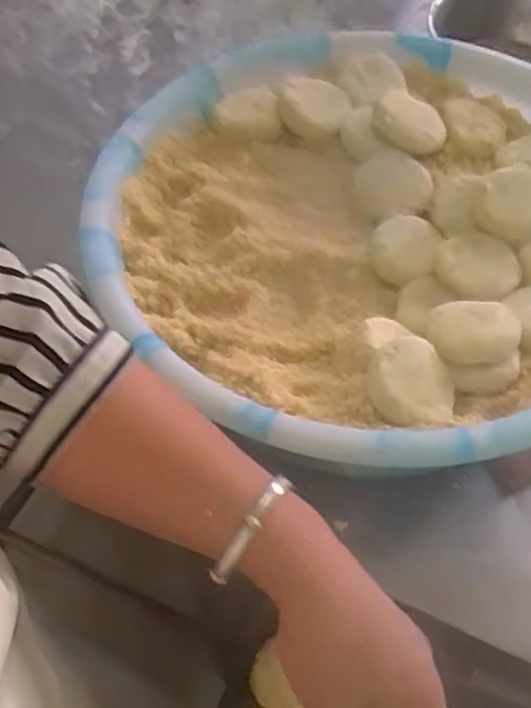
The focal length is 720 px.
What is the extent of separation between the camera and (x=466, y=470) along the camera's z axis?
0.535 metres

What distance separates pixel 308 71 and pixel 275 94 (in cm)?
4.5

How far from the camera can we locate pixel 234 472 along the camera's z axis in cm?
35.1

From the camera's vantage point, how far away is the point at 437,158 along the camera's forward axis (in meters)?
0.585

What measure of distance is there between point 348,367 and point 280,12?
1.970 feet

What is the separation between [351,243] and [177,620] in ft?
2.525

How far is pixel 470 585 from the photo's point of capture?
1.591 feet

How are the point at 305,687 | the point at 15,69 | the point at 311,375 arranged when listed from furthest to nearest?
the point at 15,69, the point at 311,375, the point at 305,687

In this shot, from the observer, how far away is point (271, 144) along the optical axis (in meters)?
0.601

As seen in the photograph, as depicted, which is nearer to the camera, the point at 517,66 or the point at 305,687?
the point at 305,687

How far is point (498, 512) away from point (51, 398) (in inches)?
13.43

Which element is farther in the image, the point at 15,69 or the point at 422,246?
the point at 15,69

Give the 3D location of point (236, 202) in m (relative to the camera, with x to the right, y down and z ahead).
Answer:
(-0.022, -0.112, 0.566)

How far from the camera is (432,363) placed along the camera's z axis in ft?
1.473

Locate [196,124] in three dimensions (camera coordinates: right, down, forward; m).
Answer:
(-0.055, -0.181, 0.611)

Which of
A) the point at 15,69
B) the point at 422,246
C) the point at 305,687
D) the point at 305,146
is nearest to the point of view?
the point at 305,687

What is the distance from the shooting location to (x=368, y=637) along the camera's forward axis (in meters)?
0.334

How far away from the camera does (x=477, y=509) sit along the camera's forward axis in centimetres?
51.9

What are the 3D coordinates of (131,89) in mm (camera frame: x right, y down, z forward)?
(-144, -279, 820)

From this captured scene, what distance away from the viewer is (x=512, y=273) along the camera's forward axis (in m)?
0.508

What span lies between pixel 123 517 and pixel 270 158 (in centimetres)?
34.2

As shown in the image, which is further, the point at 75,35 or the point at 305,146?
the point at 75,35

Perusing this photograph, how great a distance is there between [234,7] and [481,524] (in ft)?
2.266
